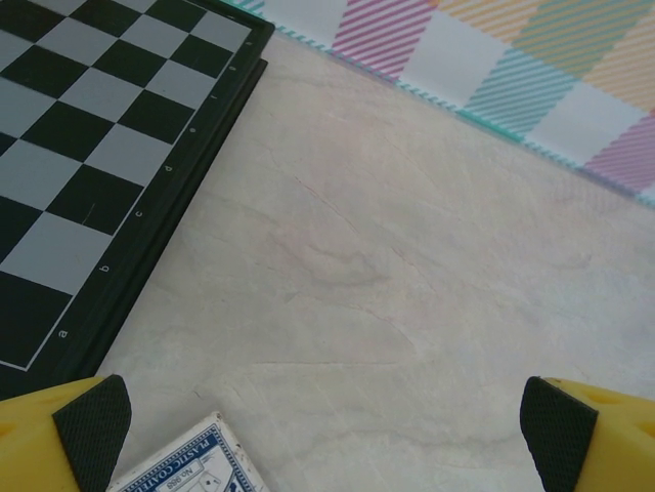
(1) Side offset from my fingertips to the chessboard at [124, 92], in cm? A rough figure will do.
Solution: Close to 14 centimeters to the left.
